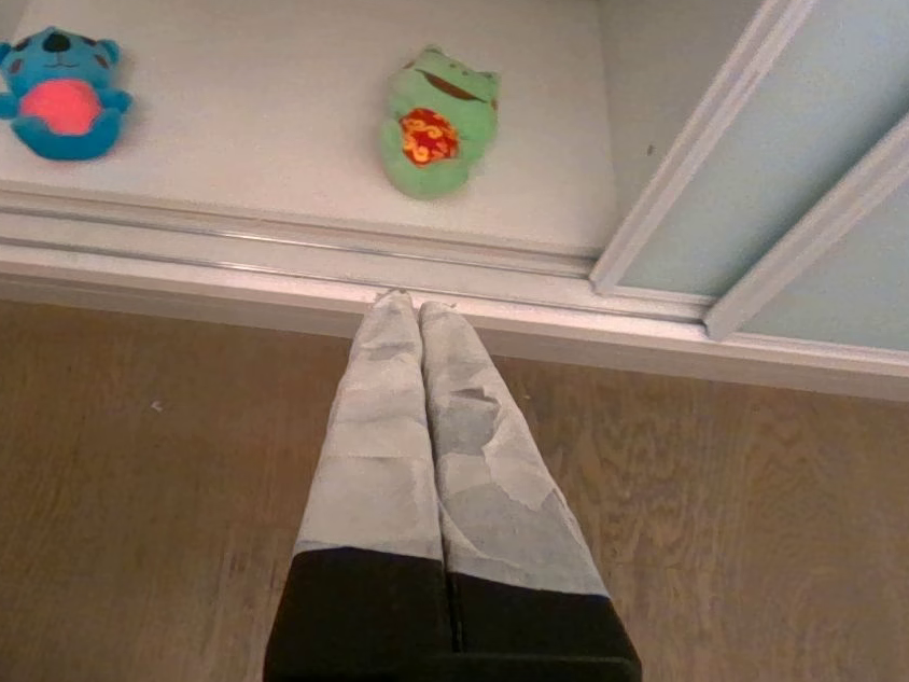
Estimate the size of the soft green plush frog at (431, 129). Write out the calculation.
Physical size: about 16.2 cm
Endpoints: (403, 191), (462, 63)
Apparent size = sqrt((462 - 403)^2 + (191 - 63)^2) = 141 px
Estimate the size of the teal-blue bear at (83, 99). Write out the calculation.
Physical size: about 13.4 cm
Endpoints: (7, 82), (126, 110)
Apparent size = sqrt((126 - 7)^2 + (110 - 82)^2) = 122 px
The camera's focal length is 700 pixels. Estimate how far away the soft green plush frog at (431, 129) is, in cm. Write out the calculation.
Depth = focal length * physical size / apparent size = 700 * 16.2 / 141 = 80.4 cm
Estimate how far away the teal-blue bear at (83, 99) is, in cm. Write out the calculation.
Depth = focal length * physical size / apparent size = 700 * 13.4 / 122 = 76.9 cm
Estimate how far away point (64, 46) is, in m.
0.786
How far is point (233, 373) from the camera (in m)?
0.791
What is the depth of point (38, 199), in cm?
79.1
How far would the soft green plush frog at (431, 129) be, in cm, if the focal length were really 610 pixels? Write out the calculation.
Depth = focal length * physical size / apparent size = 610 * 16.2 / 141 = 70.1 cm
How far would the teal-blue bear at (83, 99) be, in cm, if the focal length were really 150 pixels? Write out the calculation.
Depth = focal length * physical size / apparent size = 150 * 13.4 / 122 = 16.5 cm
